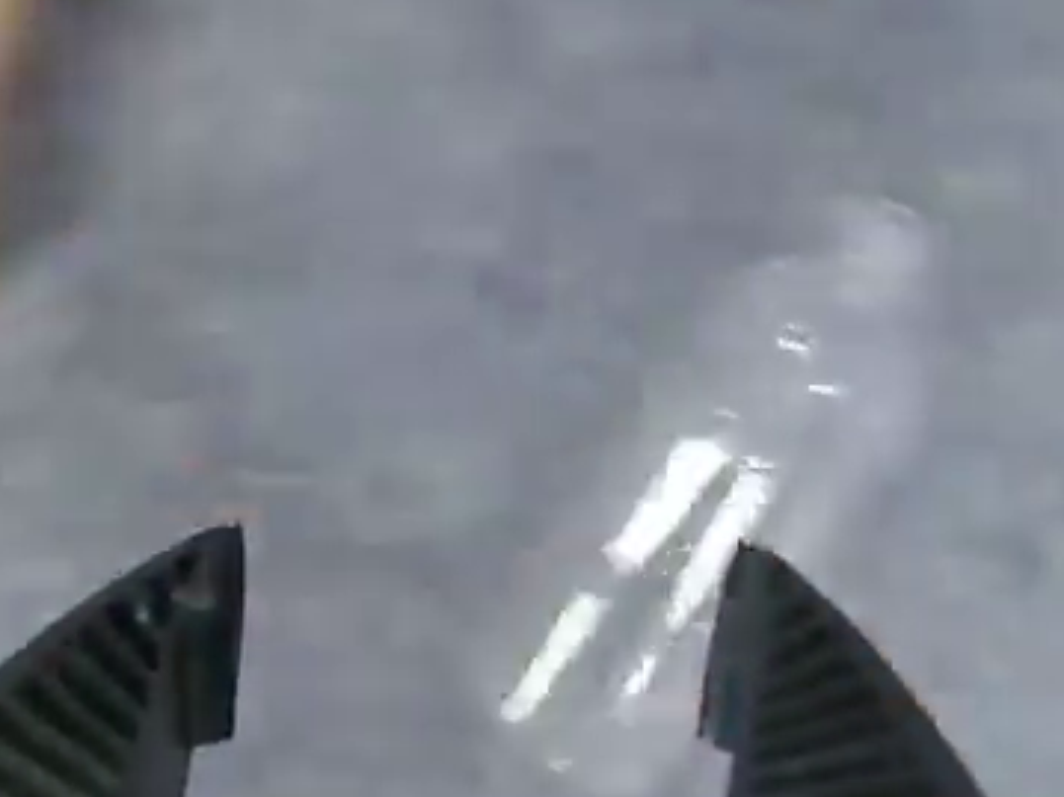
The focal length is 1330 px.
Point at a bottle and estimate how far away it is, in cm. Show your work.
Location: (769, 437)
Edges: (546, 760), (917, 221)
Size in the image = √((917 - 546)² + (760 - 221)²) = 654 px
Actual size ≈ 12.5 cm
Depth = focal length × actual size / size in the image = 1330 × 12.5 / 654 = 25.4 cm
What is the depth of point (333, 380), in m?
0.242
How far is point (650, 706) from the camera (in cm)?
26.1
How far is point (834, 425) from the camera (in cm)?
25.6
